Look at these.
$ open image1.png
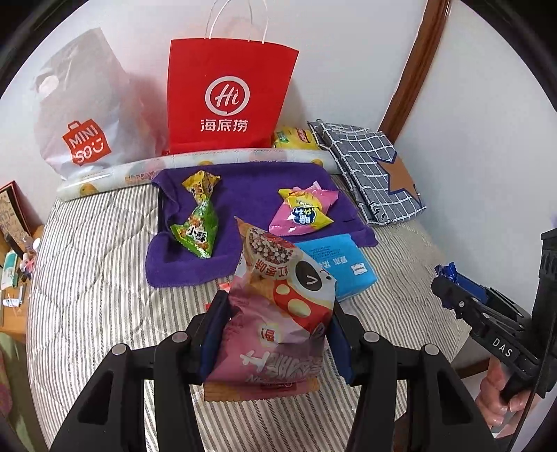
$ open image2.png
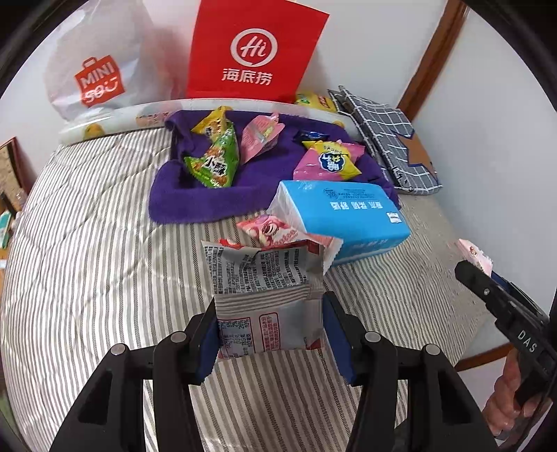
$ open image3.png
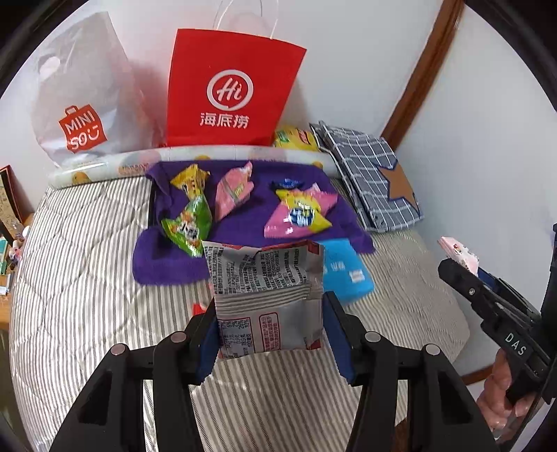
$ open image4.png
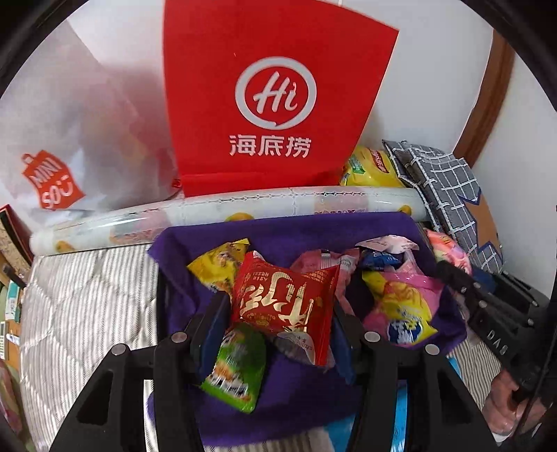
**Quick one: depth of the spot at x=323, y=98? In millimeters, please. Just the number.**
187

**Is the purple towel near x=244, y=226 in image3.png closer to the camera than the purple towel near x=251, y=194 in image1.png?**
Yes.

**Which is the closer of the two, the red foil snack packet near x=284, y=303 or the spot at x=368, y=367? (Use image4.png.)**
spot at x=368, y=367

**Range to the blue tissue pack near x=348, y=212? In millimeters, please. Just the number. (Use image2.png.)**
205

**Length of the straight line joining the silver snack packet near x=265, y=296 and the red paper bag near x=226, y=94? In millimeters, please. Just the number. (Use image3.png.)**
374

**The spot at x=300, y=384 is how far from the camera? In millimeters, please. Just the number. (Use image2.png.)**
160

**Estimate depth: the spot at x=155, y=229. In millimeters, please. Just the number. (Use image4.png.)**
206

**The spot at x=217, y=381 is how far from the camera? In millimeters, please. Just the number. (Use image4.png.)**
134

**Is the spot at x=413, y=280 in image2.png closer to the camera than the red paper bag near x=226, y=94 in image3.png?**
Yes.

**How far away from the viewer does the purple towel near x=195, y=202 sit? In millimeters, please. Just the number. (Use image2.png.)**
202

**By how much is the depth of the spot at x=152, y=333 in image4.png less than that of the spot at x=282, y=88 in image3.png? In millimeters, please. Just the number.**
152

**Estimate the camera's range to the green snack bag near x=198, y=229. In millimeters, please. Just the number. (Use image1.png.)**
274

